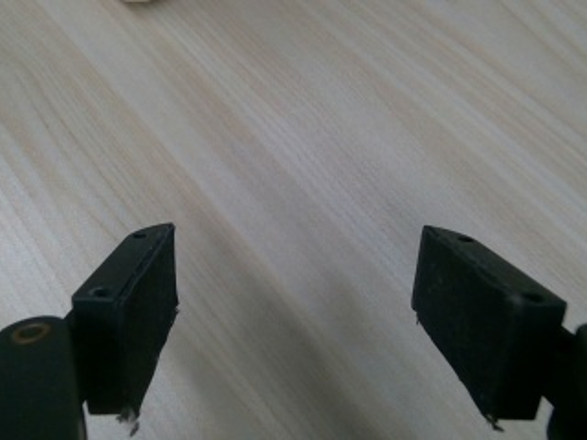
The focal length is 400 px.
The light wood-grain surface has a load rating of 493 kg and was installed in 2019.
please estimate depth for the point at <575, 242> Answer: 15.0 centimeters.
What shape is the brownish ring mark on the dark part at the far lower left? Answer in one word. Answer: Round
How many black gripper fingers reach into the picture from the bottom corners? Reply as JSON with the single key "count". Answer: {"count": 2}
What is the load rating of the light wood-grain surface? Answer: The light wood-grain surface has a load rating of 493 kg.
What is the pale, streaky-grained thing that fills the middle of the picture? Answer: A wood-grain surface
Need depth of the table at pixel <309, 138> from the camera. Answer: 14.9 centimeters, roughly.
depth of the point at <283, 231> Answer: It's roughly 13.9 centimeters from the lens.
